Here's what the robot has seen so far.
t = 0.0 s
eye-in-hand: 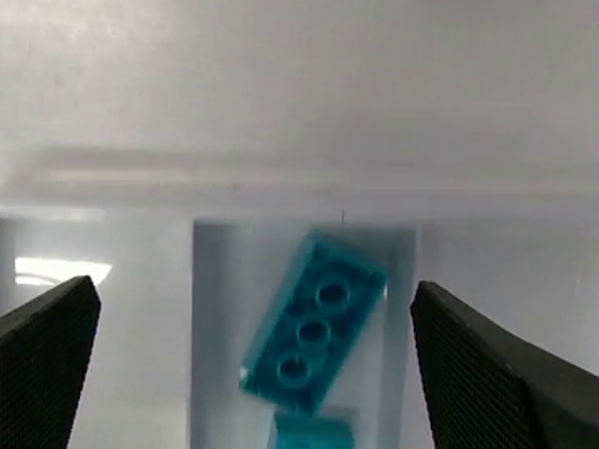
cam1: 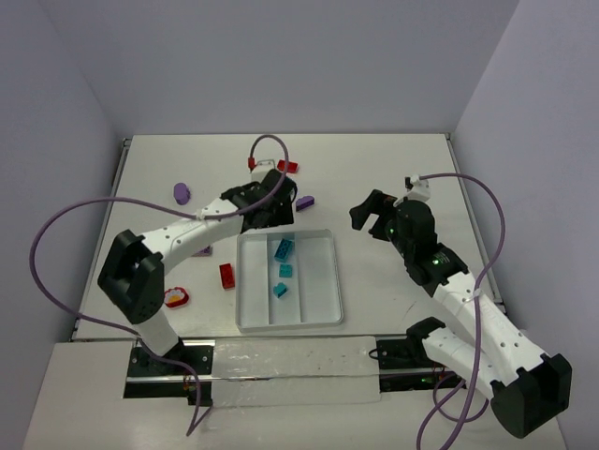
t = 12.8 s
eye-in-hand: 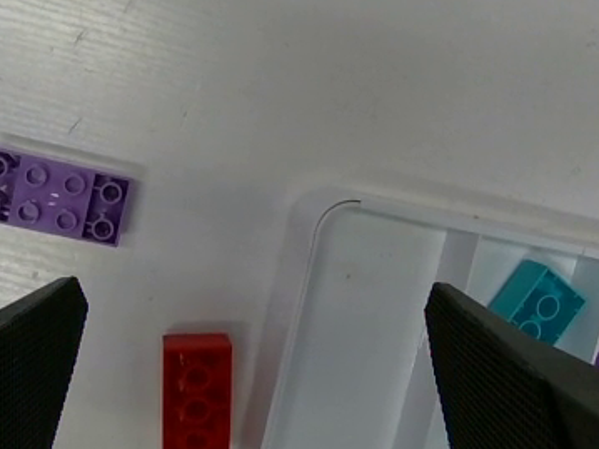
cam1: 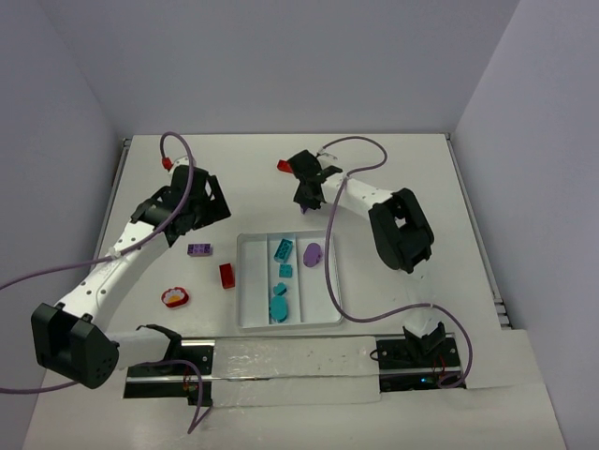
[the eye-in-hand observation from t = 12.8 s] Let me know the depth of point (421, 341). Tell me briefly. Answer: 0.342 meters from the camera.
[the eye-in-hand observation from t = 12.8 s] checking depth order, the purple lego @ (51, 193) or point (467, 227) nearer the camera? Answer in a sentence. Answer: The closer one is the purple lego @ (51, 193).
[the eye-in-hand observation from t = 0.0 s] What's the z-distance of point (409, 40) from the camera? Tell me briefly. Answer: Around 0.252 meters.
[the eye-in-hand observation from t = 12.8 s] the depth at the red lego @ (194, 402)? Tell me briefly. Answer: Looks like 0.306 meters.
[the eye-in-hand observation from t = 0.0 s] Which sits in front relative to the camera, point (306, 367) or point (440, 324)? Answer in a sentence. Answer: The nearer one is point (440, 324).
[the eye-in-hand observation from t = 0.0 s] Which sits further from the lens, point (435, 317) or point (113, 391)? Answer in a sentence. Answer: That would be point (113, 391).
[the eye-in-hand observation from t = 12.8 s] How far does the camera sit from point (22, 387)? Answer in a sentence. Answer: It's about 0.114 meters away.
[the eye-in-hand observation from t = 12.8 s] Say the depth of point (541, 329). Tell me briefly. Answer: 0.331 meters from the camera.
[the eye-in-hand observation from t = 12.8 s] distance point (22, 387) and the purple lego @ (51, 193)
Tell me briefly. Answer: Looks like 0.178 meters.
